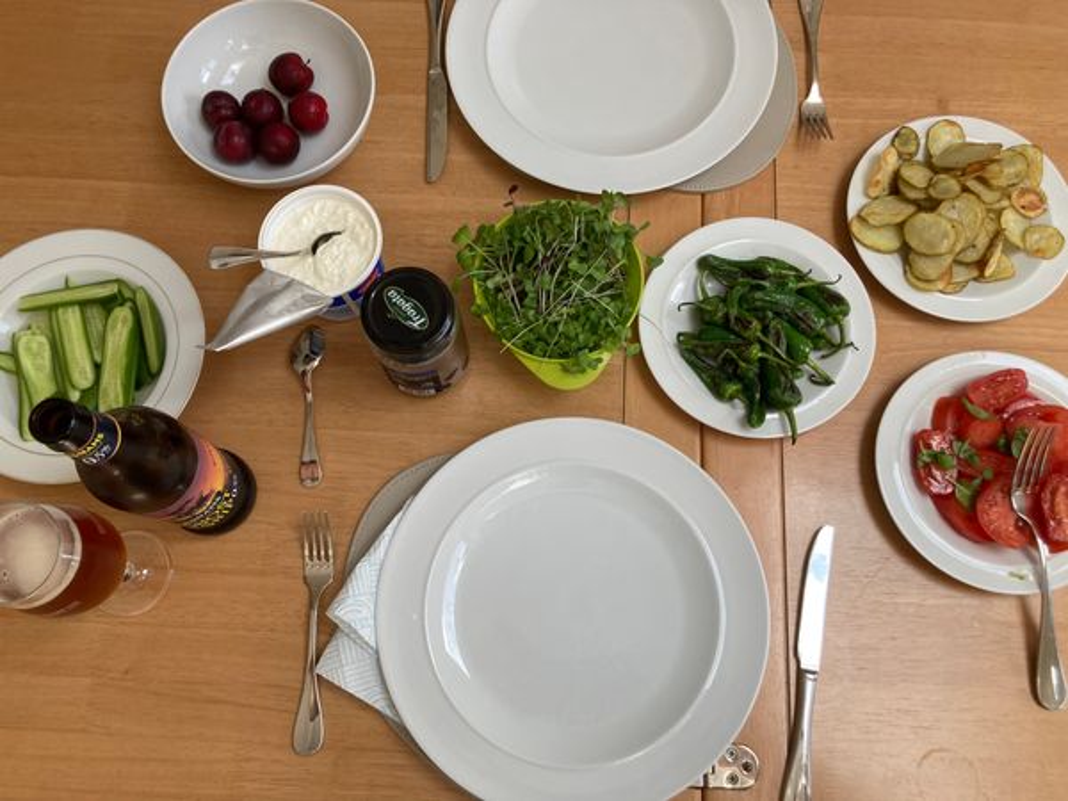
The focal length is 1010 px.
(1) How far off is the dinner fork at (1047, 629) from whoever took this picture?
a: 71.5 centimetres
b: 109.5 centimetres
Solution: a
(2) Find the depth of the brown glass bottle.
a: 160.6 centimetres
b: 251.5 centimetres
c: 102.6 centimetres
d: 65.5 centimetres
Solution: d
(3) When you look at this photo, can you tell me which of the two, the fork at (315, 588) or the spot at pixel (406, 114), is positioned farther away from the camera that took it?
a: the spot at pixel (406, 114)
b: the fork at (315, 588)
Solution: a
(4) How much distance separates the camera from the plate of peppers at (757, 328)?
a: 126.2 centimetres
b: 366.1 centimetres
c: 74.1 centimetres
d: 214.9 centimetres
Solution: c
